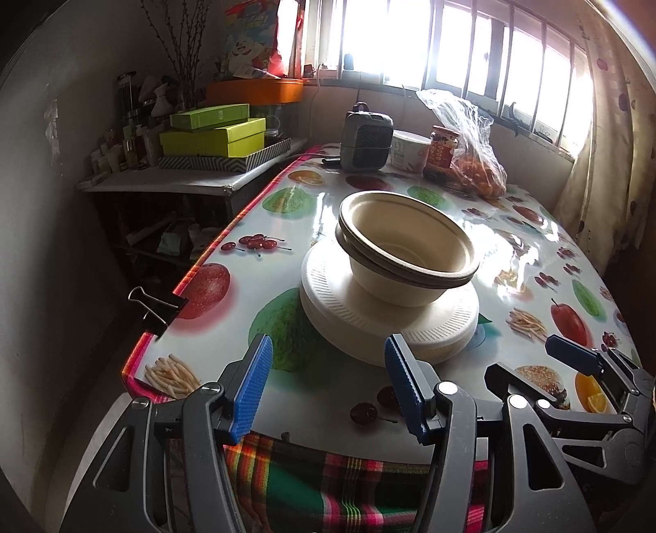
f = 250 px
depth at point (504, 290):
26.5 centimeters
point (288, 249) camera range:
29.5 centimeters
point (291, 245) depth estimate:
30.2 centimeters
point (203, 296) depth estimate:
23.4 centimeters
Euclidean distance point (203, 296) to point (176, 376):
9.1 centimeters
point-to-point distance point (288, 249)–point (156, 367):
19.5 centimeters
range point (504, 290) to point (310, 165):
45.4 centimeters
